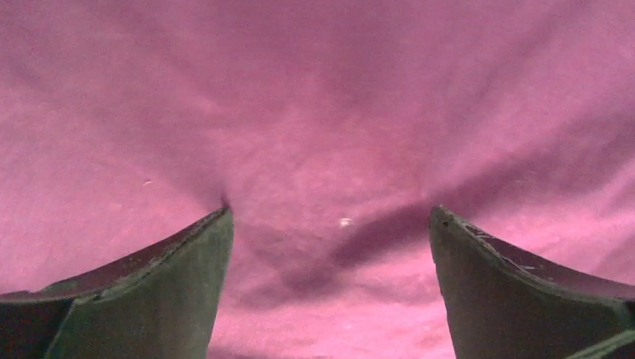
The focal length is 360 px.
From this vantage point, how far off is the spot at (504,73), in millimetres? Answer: 124
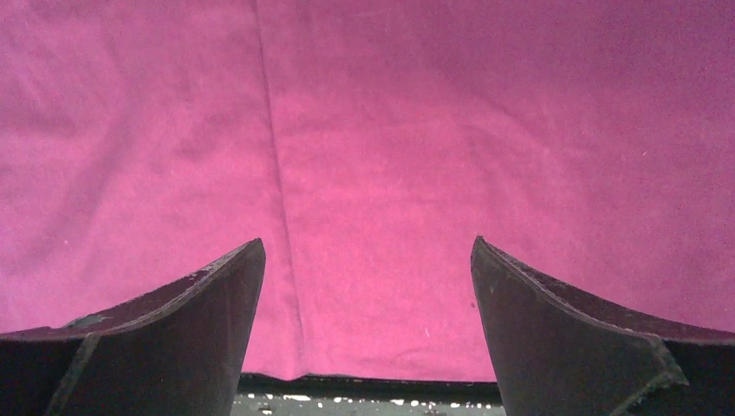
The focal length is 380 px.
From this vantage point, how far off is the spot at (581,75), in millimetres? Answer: 226
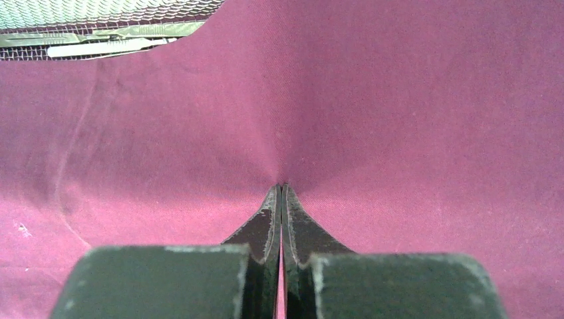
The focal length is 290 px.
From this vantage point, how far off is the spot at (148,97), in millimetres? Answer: 207
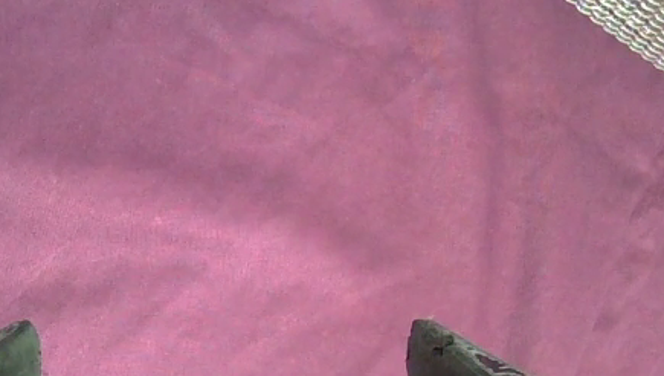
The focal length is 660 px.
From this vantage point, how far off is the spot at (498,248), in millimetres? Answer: 323
